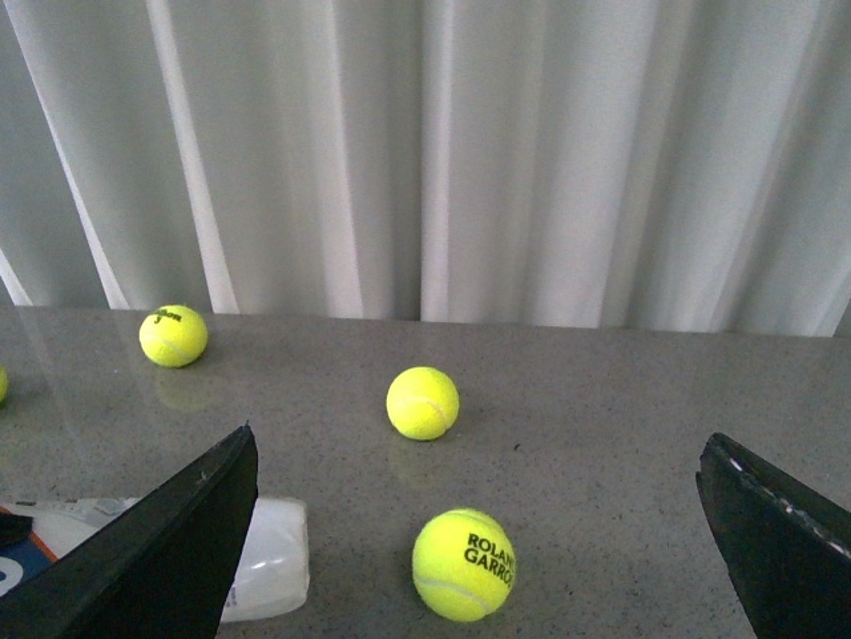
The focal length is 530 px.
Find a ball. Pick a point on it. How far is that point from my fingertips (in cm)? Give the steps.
Where the fingertips would meet: at (467, 444), depth ~ 10.0 cm
Ball: at (466, 565), depth ~ 32.5 cm
Forward = object depth - fingertip depth = 32.5 - 10.0 = 22.5 cm
Right of the fingertips ~ 1.7 cm
Down from the fingertips ~ 12.5 cm
Total distance = sqrt(forward**2 + right**2 + down**2) = sqrt(22.5**2 + 1.7**2 + 12.5**2) = 25.8 cm
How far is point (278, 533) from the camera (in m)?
0.343
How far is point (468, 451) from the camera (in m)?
0.489
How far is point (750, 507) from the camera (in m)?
0.084
